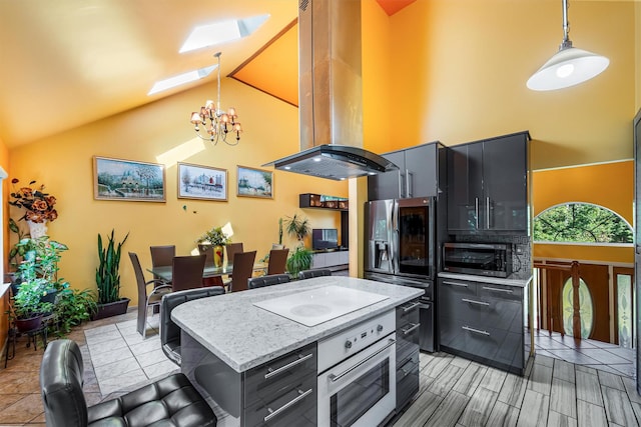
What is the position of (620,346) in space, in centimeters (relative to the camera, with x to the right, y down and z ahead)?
(337, 150, 307)

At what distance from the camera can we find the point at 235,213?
5809mm

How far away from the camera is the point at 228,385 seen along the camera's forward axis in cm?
111

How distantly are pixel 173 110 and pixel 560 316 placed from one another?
22.0ft

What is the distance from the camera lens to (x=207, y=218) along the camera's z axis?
17.7 feet

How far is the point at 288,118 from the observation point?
7.02m

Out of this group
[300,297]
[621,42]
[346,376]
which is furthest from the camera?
[621,42]

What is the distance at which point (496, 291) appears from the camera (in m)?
2.58

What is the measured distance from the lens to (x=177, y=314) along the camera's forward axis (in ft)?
5.23

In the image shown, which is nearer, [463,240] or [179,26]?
[179,26]

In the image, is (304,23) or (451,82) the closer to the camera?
(304,23)

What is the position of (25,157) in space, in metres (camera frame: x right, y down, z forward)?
(-3.96, -0.75, 3.67)

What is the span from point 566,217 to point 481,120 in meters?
3.24

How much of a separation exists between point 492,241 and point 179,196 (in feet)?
16.3

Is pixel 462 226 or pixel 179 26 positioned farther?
pixel 462 226

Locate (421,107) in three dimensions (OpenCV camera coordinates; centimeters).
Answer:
(137, -144, 371)

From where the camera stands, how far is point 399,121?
3.93 metres

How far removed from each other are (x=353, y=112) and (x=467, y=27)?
2.50 meters

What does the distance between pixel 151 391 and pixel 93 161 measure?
421cm

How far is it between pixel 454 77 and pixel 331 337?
3.52 metres

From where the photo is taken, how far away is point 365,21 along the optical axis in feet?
11.9

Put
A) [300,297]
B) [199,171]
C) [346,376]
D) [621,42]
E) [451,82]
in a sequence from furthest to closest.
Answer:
[199,171], [451,82], [621,42], [300,297], [346,376]

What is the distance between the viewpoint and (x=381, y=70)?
3943 millimetres
